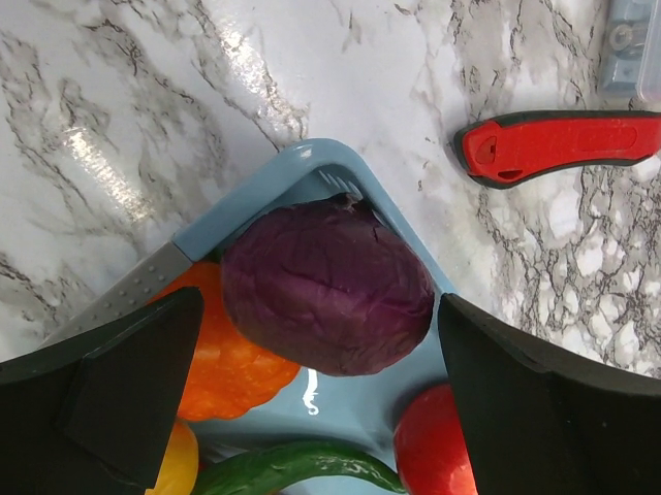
If I'm looking through this camera, how far away is the point at <142, 17> (centimetres)? A rough figure will do. Leave out the unit. Answer: 18
distance camera the point at <4, 335>
Report lengths in centimetres. A rough figure will do. Leave out the unit. Answer: 21
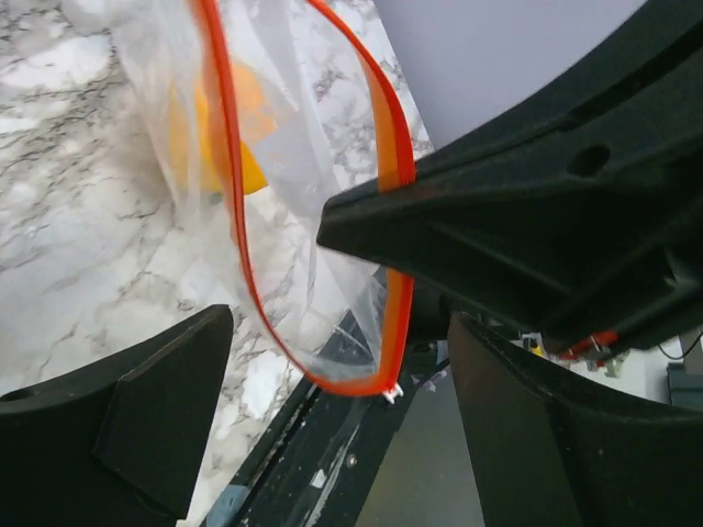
If I'm looking through this camera, how far away is the point at <469, 167> (centimetres)? A rough figure will do. Leave out the unit. Answer: 12
distance camera the point at <432, 20>
Report lengths in centimetres. A rough figure will do. Leave out the unit. Answer: 59
